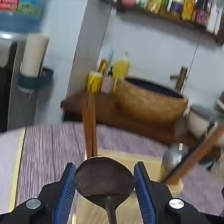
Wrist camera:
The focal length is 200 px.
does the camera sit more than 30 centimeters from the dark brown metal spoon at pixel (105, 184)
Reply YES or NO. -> NO
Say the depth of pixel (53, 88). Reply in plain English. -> Pixel (53, 88) has a depth from the camera of 94.8 centimeters.
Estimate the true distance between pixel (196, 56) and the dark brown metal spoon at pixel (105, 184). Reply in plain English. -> The distance from pixel (196, 56) to the dark brown metal spoon at pixel (105, 184) is 121.1 centimeters.
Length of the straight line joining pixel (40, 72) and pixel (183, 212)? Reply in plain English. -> The distance separating pixel (40, 72) and pixel (183, 212) is roughly 77.3 centimeters.
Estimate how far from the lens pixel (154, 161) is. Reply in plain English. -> In this image, the depth of pixel (154, 161) is roughly 30.8 centimeters.
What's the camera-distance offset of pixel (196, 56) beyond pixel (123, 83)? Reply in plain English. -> Pixel (196, 56) is farther from the camera than pixel (123, 83) by 22.4 centimeters.
